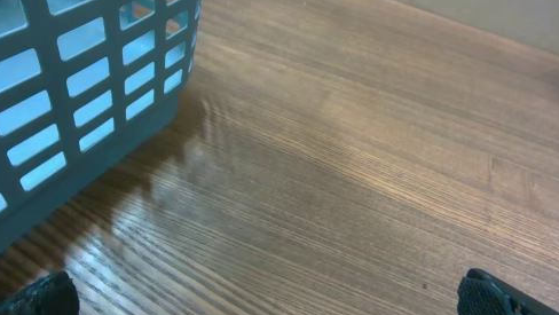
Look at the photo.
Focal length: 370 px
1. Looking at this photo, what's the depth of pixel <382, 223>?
278 mm.
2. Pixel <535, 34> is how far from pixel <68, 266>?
609 mm.
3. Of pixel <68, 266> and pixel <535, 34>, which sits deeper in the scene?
Pixel <535, 34>.
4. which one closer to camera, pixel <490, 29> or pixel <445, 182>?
Pixel <445, 182>.
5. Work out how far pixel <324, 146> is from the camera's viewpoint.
323 mm.
